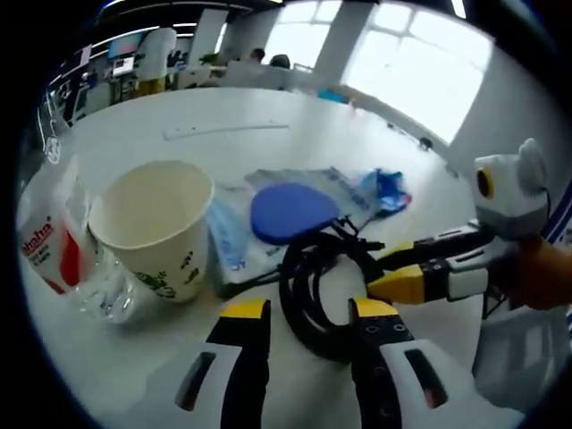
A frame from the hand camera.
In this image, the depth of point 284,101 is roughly 688 mm.
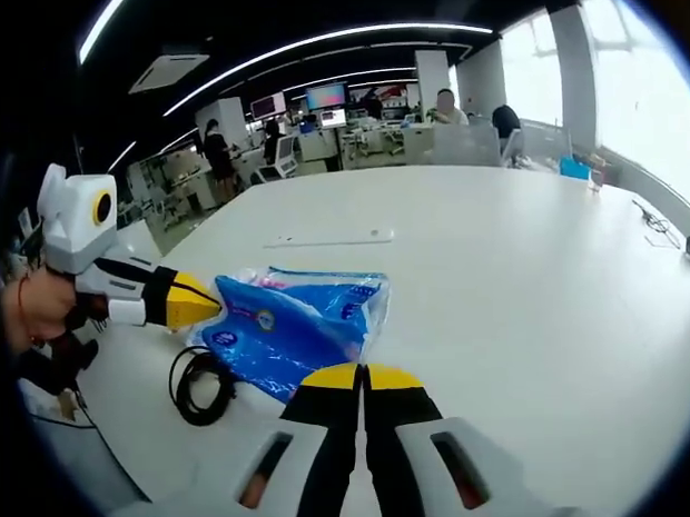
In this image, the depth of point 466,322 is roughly 270 mm.
